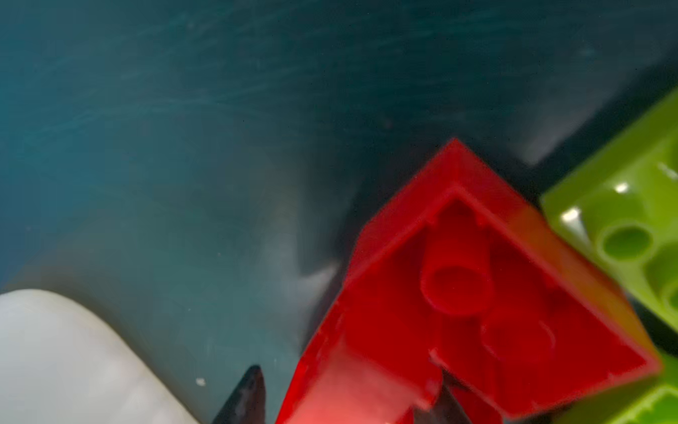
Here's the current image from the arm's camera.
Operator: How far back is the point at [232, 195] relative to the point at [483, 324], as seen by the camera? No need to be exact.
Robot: The point at [232, 195] is 3 centimetres farther back.
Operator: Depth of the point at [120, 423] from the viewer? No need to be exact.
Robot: Around 14 centimetres.
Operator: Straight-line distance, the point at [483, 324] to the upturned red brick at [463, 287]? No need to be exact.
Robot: The distance is about 1 centimetre.
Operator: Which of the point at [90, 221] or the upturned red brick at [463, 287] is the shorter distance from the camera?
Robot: The upturned red brick at [463, 287].
